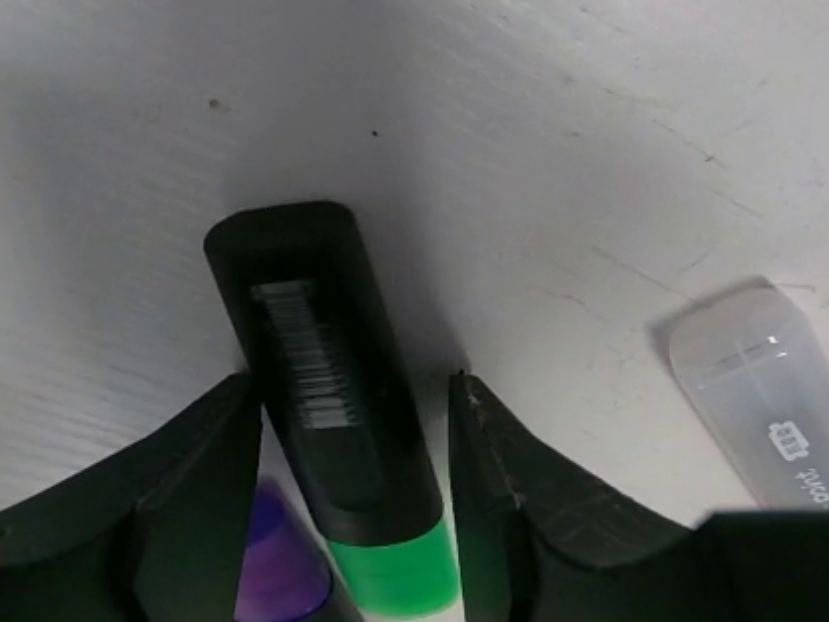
I need the distance from the fingertips to the purple marker. Roughly is fine. -> 0.06m.
